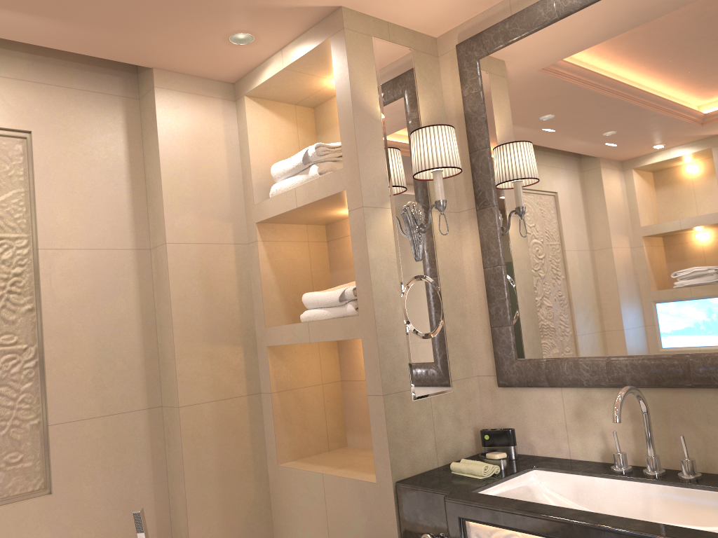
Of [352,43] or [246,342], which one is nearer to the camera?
[352,43]

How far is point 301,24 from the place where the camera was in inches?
90.2

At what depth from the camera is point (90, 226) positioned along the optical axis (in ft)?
7.91

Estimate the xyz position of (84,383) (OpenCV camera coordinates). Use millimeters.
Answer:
(-1023, 427, 2318)

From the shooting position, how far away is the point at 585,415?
2.05 metres

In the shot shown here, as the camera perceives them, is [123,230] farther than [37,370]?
Yes

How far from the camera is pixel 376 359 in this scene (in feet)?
6.83

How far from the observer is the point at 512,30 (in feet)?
7.21

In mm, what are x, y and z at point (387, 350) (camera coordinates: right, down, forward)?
(96, 276, 2103)

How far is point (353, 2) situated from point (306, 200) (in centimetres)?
72

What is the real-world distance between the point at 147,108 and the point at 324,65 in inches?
29.6

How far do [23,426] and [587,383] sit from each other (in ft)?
6.37

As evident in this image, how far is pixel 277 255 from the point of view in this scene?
2689mm

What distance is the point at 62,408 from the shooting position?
7.41 ft

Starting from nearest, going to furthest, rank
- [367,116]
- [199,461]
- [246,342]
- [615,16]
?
[615,16], [367,116], [199,461], [246,342]

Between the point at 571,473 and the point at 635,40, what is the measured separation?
135cm

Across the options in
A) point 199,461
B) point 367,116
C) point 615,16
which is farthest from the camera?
point 199,461

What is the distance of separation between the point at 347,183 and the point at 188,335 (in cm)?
89

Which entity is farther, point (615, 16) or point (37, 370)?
point (37, 370)

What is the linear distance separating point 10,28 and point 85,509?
171 centimetres

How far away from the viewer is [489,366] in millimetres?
2344

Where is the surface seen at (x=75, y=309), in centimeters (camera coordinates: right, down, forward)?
(-106, 15, 233)

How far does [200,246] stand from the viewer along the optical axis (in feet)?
8.33
